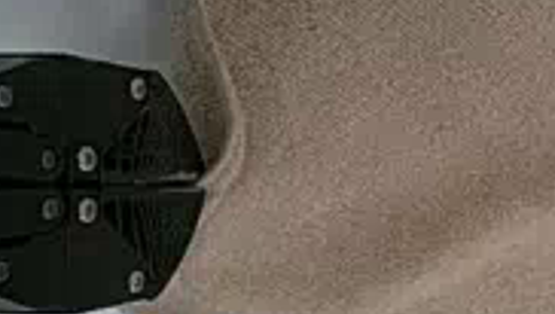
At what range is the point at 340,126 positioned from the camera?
0.243 m

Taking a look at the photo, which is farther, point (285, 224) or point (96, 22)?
point (285, 224)

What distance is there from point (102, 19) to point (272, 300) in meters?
0.117

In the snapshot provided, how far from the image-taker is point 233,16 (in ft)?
0.742

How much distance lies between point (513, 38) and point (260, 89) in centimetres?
10.1

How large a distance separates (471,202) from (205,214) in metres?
0.106

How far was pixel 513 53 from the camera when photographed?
0.252 meters

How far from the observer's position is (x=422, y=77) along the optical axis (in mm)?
247

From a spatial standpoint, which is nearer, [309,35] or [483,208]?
[309,35]

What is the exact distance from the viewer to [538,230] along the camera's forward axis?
0.910 feet

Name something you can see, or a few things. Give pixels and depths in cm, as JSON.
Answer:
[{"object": "towel", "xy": [501, 92], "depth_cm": 25.7}]

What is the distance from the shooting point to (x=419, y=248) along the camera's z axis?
265 millimetres

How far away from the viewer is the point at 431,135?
25.5cm

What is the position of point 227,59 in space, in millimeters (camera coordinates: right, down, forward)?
(-15, -32, 229)

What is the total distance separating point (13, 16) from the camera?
0.217 metres

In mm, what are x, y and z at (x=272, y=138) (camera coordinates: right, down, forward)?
(0, -6, 238)

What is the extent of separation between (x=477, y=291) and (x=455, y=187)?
0.058m
